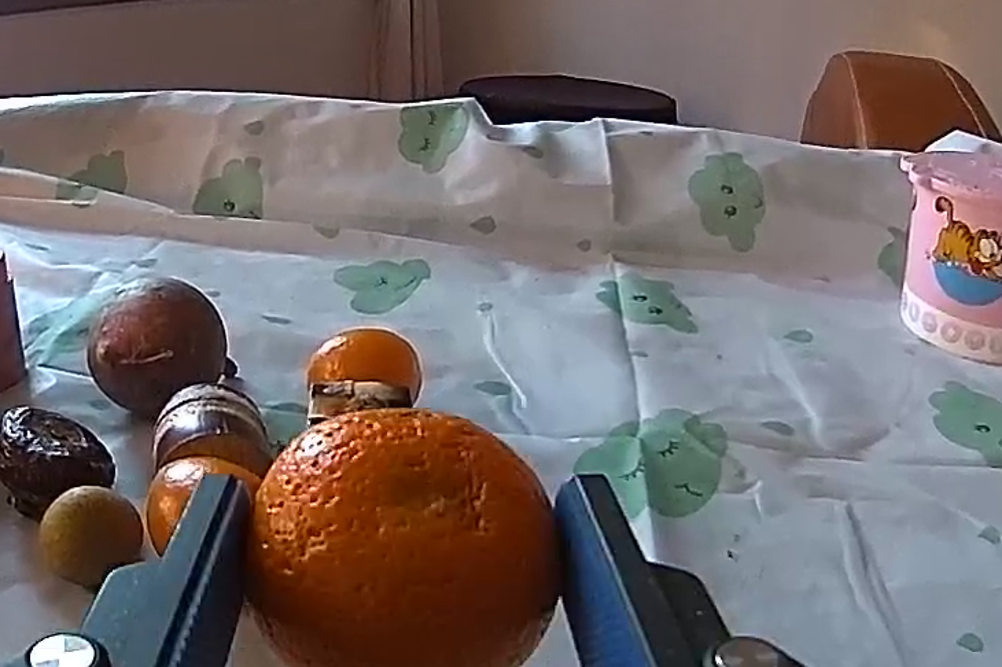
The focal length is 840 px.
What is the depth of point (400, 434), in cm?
11.3
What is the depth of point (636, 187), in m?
0.45
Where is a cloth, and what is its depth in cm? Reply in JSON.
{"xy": [604, 282], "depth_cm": 40.5}
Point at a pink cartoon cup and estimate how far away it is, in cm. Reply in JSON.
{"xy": [993, 232], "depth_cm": 30.8}
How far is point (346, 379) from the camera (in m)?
0.26
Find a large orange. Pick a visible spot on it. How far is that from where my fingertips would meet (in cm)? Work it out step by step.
Where the fingertips would meet: at (403, 509), depth ≈ 12.9 cm
Large orange: at (405, 574), depth ≈ 9.8 cm
Ahead = object depth - fingertip depth = 9.8 - 12.9 = -3.1 cm
Right of the fingertips ≈ 0.0 cm
Down from the fingertips ≈ 0.0 cm
Distance = √(ahead² + right² + down²) = √((-3.1)² + 0.0² + 0.0²) = 3.1 cm
